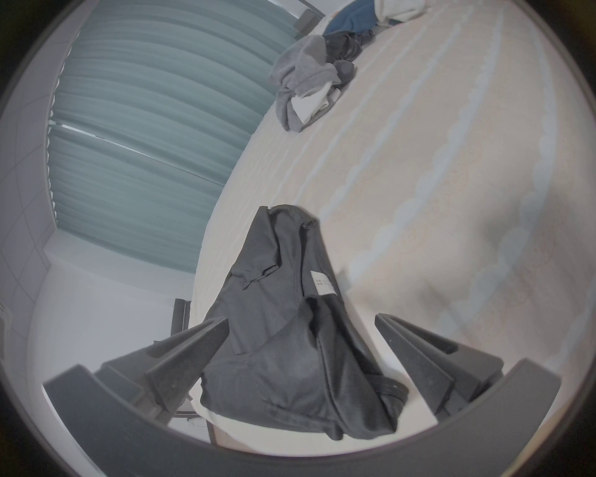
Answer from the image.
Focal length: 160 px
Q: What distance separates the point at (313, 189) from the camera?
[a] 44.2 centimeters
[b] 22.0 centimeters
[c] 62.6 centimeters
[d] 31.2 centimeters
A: [b]
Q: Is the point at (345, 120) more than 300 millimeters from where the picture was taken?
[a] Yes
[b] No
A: [b]
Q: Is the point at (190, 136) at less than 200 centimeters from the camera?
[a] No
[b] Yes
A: [b]
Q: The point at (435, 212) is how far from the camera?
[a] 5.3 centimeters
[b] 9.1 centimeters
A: [b]
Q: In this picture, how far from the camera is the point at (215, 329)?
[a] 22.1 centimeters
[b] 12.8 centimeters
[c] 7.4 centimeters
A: [c]
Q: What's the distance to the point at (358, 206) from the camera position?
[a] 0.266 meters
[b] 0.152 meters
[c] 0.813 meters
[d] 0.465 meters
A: [b]
